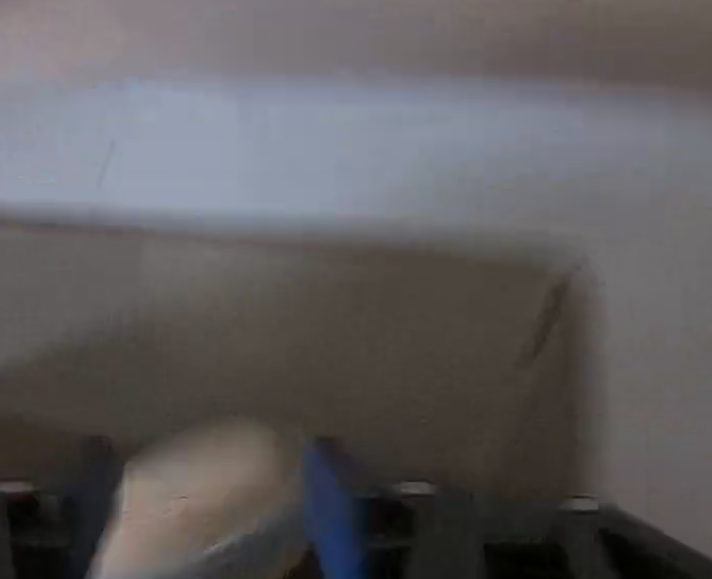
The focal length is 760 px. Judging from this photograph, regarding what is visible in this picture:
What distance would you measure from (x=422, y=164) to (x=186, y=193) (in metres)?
0.13

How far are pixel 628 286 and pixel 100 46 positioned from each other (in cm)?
95.9

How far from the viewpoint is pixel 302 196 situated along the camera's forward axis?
0.41 metres

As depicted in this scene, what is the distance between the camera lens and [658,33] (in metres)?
1.10

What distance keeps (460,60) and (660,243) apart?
2.406 ft

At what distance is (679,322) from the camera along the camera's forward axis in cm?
36.9

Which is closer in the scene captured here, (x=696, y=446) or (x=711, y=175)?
(x=696, y=446)

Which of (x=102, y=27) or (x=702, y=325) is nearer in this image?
(x=702, y=325)

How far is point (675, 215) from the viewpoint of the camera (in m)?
0.41

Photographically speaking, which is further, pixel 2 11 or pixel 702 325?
pixel 2 11

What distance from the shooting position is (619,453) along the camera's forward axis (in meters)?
0.33

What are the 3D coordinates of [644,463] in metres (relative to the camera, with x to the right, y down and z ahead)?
(0.135, 0.078, 0.329)

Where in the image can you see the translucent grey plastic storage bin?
(103,288)

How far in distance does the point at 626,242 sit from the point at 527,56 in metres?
0.75

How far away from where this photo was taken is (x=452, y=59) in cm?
106.4

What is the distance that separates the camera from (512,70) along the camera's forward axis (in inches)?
41.53

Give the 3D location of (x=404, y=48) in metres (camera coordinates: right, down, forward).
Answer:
(0.078, -0.346, 1.074)

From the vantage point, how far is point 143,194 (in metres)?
0.41
